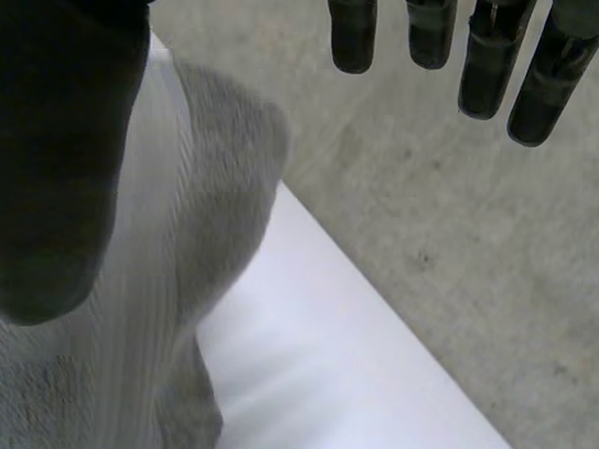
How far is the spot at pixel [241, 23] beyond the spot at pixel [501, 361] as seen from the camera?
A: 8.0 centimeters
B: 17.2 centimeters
B: 17.2 centimeters
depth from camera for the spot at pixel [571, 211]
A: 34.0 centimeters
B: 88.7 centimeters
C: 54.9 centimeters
C: 54.9 centimeters
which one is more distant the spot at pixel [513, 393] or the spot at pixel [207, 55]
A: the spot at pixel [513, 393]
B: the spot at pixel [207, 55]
B: the spot at pixel [207, 55]
